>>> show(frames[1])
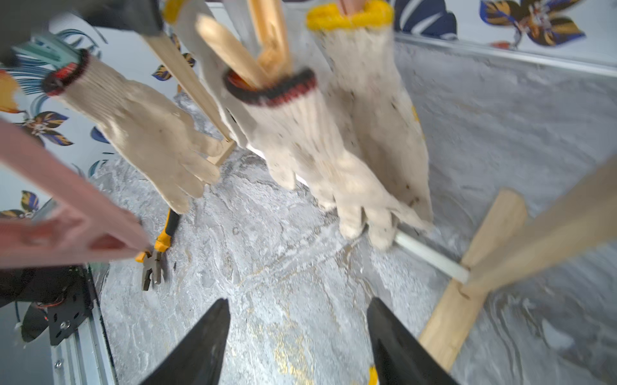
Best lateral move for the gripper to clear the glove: right.
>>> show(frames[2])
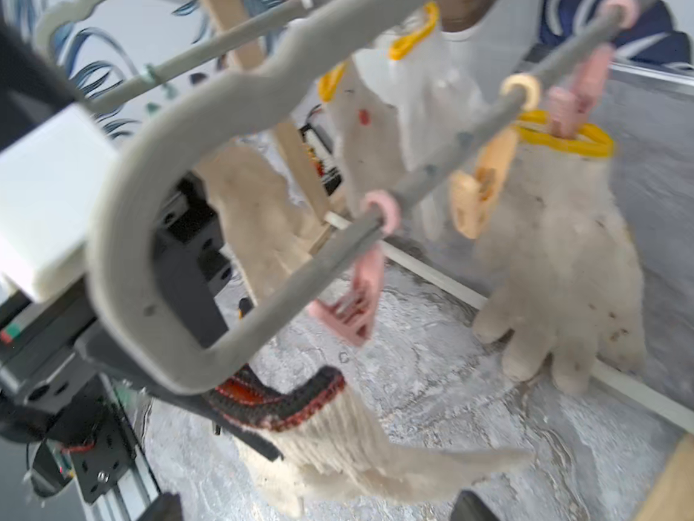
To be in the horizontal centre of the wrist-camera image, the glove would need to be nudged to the left.
